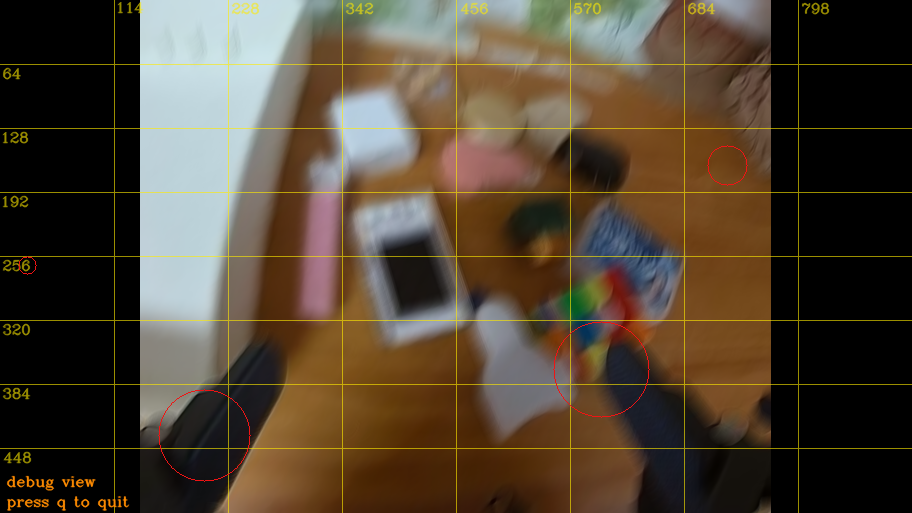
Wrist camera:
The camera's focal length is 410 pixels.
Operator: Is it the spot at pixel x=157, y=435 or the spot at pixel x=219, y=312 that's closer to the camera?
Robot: the spot at pixel x=157, y=435
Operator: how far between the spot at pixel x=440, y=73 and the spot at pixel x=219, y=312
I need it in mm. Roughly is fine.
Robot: 249 mm
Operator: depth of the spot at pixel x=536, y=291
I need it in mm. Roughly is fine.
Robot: 297 mm
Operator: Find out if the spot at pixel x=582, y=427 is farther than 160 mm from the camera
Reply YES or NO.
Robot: YES
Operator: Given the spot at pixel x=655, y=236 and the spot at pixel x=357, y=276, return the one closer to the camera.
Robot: the spot at pixel x=357, y=276
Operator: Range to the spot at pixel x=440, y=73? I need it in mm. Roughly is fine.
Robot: 314 mm
